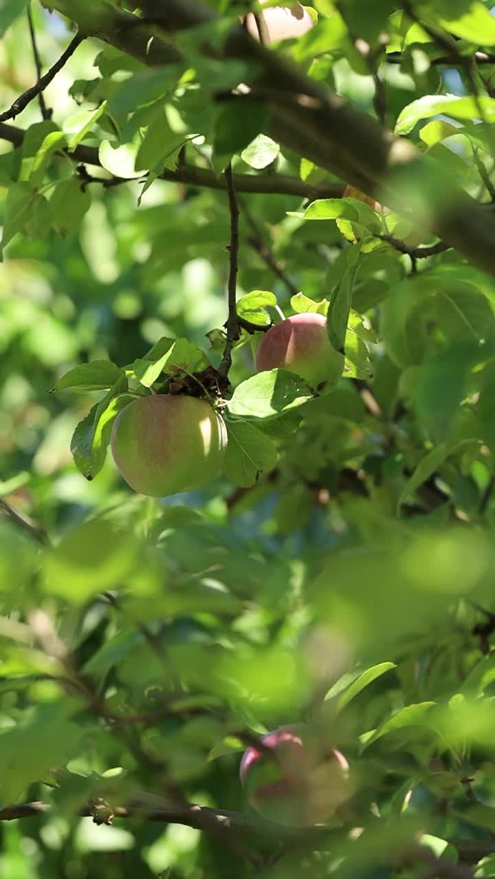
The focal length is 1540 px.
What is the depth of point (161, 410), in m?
0.952
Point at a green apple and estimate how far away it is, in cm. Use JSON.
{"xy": [168, 444], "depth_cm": 94.9}
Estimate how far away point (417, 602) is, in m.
0.586
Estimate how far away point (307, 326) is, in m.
0.996
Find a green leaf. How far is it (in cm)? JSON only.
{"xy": [344, 297], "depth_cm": 90.3}
